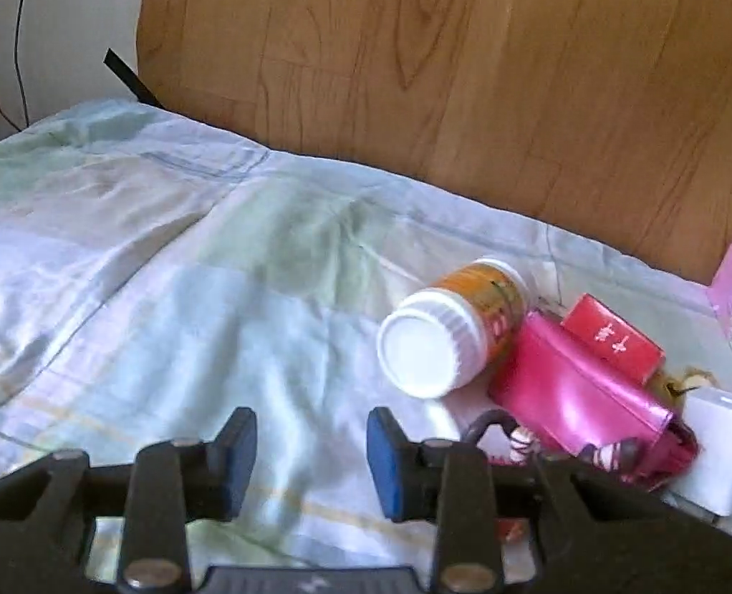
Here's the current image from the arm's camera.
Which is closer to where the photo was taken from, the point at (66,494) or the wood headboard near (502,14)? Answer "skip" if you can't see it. When the point at (66,494) and the wood headboard near (502,14) are compared by distance to the camera, the closer is the point at (66,494).
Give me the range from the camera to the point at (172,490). Measured from the camera, the point at (172,490) is 8.0 cm away.
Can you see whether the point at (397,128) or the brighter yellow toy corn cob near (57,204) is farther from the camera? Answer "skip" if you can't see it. skip
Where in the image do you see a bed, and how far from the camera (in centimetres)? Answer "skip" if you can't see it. (72,279), 27.2 cm
